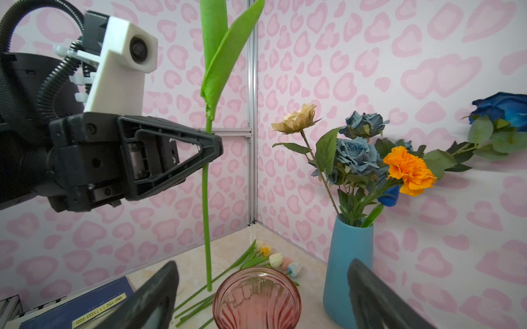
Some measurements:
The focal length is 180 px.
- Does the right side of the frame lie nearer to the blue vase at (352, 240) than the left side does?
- yes
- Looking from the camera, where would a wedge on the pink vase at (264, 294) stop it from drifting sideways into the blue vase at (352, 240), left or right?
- right
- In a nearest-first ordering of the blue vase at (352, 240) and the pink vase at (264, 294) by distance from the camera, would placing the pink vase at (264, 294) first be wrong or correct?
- correct
